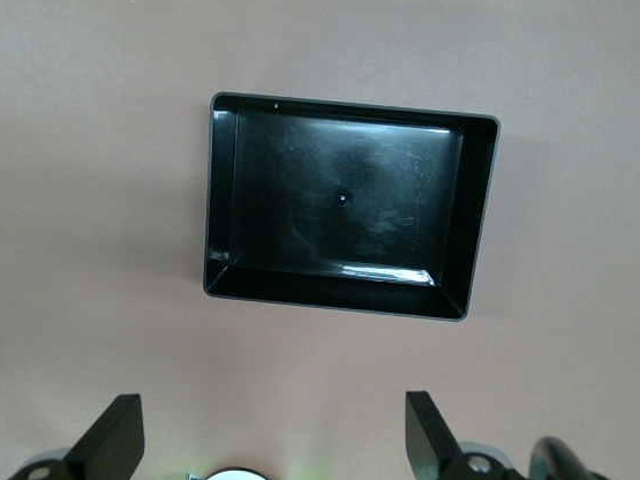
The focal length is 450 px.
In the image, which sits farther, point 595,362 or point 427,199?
point 595,362

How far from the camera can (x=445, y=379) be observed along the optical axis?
66.7 centimetres

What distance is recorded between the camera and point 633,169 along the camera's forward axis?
23.32 inches

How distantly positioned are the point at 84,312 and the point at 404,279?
47.9cm

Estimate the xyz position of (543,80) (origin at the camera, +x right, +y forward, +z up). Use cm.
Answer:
(28.4, 57.2, 20.3)

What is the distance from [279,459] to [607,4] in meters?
0.775

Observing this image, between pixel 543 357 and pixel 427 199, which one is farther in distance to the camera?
pixel 543 357

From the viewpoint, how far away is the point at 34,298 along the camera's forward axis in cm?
65.8

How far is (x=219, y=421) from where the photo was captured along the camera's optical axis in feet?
2.278

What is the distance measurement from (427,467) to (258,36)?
56.3 cm

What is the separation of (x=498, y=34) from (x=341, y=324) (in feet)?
1.435

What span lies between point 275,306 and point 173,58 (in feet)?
1.205

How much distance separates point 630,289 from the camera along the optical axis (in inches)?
24.71

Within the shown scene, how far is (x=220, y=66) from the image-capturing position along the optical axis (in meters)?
0.579

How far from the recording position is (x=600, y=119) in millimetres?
580

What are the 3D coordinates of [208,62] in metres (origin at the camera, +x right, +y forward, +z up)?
(-0.147, 0.579, 0.233)

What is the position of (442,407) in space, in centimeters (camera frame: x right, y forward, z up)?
(18.3, 67.7, -25.2)

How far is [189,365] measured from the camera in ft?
2.213

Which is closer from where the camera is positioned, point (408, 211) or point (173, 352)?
point (408, 211)

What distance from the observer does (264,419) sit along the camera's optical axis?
69.1 centimetres

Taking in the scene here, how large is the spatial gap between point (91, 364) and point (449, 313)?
0.539 m
